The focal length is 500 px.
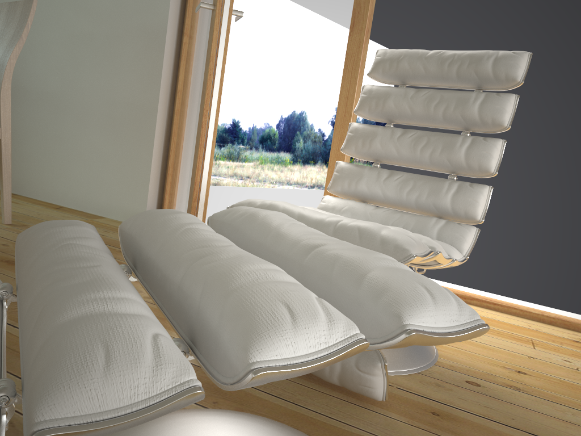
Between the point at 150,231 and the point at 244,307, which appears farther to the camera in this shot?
the point at 150,231

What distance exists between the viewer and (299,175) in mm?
23835

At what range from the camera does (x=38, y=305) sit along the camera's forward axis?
0.48 m

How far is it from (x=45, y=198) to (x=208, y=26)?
165 cm

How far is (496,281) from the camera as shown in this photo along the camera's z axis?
6.88ft

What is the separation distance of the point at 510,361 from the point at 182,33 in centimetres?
216

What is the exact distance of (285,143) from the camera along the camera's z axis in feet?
74.2

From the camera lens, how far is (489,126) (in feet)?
5.35

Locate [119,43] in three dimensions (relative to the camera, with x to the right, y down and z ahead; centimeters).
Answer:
(-92, -86, 270)

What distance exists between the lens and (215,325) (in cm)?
48

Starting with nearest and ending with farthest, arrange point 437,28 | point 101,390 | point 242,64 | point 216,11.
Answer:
1. point 101,390
2. point 216,11
3. point 437,28
4. point 242,64

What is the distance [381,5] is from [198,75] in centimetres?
88

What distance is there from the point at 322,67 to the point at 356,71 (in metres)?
22.1

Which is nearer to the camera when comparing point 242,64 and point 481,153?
point 481,153

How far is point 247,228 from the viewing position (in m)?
0.83

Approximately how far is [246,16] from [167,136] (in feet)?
59.5

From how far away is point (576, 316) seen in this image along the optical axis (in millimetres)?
1977

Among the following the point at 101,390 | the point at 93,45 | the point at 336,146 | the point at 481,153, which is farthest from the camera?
the point at 93,45

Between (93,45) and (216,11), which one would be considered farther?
(93,45)

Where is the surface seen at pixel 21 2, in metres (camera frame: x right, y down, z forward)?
(-1.22, -0.91, 2.28)

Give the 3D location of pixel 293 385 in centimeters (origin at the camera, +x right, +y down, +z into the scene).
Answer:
(1, 43, 118)

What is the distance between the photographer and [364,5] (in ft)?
7.41

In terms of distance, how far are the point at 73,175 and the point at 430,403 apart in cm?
241
